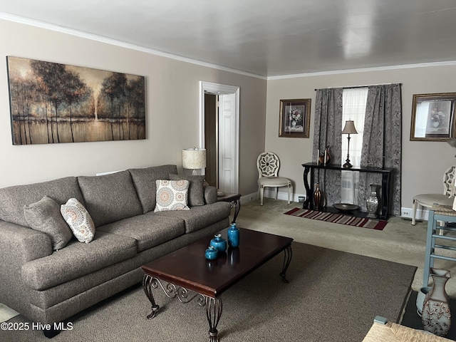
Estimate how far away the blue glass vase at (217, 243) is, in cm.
282.4
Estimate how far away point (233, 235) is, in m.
2.957
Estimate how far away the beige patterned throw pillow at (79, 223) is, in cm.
287.5
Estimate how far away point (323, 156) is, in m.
6.043
